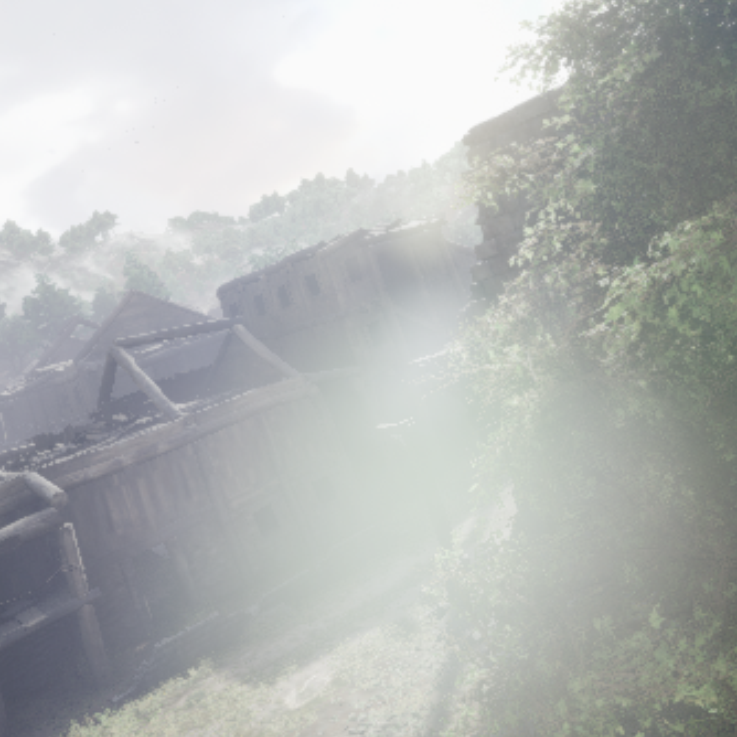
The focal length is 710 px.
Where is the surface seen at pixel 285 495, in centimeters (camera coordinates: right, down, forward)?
(-275, 422, 2558)

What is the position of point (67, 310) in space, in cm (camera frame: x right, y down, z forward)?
(-2674, -565, 6572)

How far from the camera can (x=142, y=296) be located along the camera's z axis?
42.7m

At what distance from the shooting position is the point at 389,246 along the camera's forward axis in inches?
1186

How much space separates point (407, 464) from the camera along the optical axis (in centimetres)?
3198

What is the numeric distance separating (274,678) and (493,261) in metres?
10.5

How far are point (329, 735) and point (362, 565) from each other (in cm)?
765

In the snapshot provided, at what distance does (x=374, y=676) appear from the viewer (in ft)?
52.2

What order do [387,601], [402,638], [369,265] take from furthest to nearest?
[369,265], [387,601], [402,638]

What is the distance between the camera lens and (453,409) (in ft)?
113

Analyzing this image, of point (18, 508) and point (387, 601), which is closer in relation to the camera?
point (387, 601)

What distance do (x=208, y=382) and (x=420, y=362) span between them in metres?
16.4

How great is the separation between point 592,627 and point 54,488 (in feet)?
57.3

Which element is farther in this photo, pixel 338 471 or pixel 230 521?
pixel 338 471

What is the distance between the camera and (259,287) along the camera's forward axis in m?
32.6

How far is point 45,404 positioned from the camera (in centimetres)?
4508

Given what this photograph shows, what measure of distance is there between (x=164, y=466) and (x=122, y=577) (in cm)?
327

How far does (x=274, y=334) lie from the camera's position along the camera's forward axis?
32.4 m

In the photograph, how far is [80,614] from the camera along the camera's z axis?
64.3ft

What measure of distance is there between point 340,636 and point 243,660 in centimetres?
243

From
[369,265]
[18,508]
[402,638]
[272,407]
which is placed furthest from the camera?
[369,265]

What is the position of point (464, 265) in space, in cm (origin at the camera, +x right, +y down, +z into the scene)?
(508, -545, 3620)

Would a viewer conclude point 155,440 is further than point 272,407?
No
